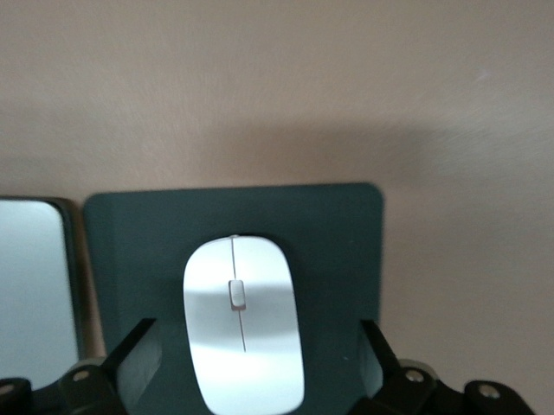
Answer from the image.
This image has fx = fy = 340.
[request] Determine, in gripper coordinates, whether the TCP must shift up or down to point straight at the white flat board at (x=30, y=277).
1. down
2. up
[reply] 2
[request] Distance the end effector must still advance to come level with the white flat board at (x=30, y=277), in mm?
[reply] 8 millimetres
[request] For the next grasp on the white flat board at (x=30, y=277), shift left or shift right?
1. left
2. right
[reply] 1
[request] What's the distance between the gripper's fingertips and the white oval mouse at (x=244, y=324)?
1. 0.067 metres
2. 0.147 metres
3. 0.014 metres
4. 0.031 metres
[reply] 3
